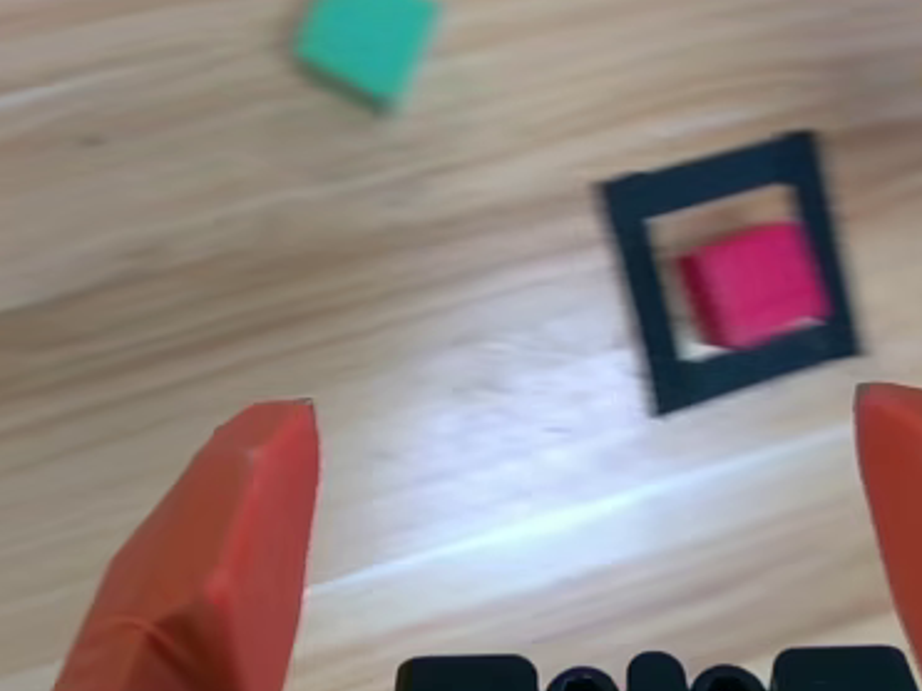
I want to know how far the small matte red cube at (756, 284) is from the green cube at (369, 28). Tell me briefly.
Roughly 0.174 meters in a straight line.
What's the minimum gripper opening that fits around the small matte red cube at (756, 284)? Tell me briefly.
0.053 meters, roughly.
